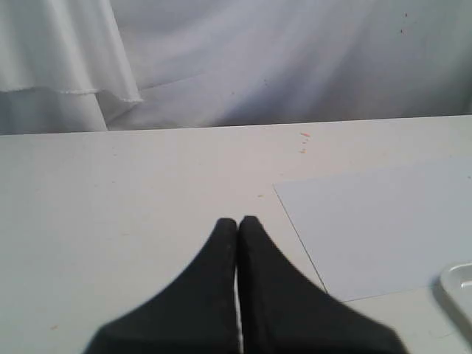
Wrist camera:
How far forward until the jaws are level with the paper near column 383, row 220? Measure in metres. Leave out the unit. 0.283
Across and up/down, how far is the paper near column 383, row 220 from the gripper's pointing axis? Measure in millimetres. 176 to the right, 149 down
